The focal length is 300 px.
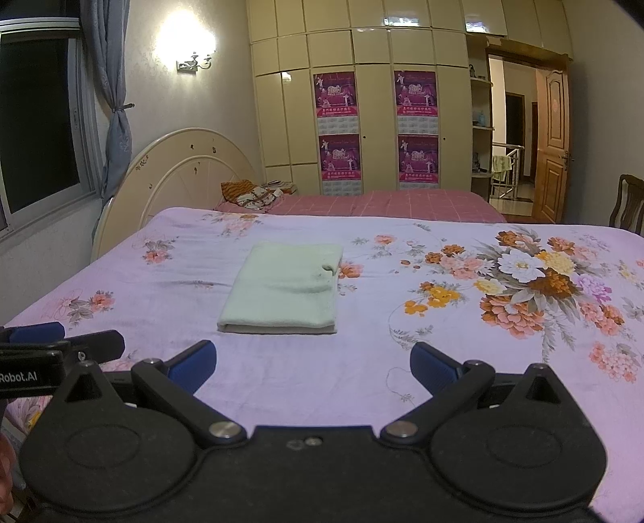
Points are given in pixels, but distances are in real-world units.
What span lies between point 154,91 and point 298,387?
182.2 cm

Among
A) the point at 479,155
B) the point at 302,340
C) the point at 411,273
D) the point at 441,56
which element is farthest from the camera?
the point at 479,155

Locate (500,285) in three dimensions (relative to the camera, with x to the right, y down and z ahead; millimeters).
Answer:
(354, 21, 502)

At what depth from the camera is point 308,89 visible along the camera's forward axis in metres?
2.451

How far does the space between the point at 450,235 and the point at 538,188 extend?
333.2 centimetres

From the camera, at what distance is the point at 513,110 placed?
4701mm

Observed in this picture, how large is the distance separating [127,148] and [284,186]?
71.96 inches

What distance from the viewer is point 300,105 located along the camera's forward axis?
2.537 meters

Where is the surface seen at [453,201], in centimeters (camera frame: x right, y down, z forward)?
(93.3, -49.3, 187.2)

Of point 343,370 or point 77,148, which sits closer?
point 343,370

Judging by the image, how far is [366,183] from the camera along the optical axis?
109.65 inches

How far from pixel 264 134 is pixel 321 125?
579 millimetres

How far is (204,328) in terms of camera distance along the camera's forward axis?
459 mm

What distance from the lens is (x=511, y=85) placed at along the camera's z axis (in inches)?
170.50

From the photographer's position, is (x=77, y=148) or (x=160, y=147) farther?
(x=160, y=147)

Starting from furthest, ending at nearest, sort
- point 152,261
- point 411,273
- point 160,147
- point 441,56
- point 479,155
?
point 479,155 → point 441,56 → point 160,147 → point 152,261 → point 411,273

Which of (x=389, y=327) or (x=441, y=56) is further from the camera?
(x=441, y=56)

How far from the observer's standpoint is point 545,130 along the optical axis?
95.23 inches

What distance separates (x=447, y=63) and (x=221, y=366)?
9.705ft

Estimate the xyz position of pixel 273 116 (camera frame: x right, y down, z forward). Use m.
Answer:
(-0.410, -1.532, 2.630)

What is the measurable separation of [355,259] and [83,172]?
138.3 cm

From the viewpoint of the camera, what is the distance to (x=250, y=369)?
37.6cm

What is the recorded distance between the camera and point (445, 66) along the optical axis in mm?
2084
